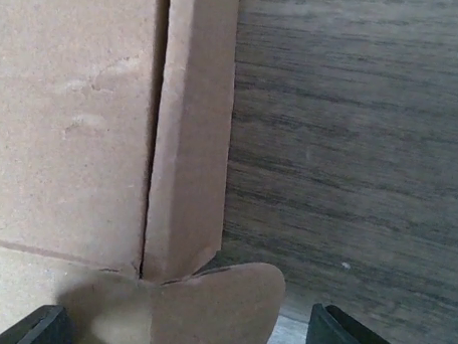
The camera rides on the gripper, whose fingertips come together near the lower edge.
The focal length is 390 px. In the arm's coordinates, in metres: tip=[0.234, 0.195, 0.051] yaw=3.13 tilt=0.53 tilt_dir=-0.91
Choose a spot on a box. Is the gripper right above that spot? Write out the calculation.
Box: pixel (48, 86)
Spot straight below the gripper: (188, 328)
Error right in the picture ≈ -0.030 m
Error up in the picture ≈ 0.058 m
Picture right, in the arm's axes = (cos(yaw), sin(yaw)) = (cos(3.13), sin(3.13)) = (-1.000, 0.012)
Picture up, in the arm's axes = (-sin(yaw), cos(yaw)) = (-0.012, -1.000)
Move = error right × picture right + error up × picture up = -0.030 × (-1.000, 0.012) + 0.058 × (-0.012, -1.000) = (0.029, -0.058) m
New position = tip + move = (0.234, 0.195) + (0.029, -0.058) = (0.263, 0.137) m
Distance to move = √(0.029² + (-0.058)²) = 0.065 m
Lined up (within 0.02 m)? 0.065 ≥ 0.02, so no
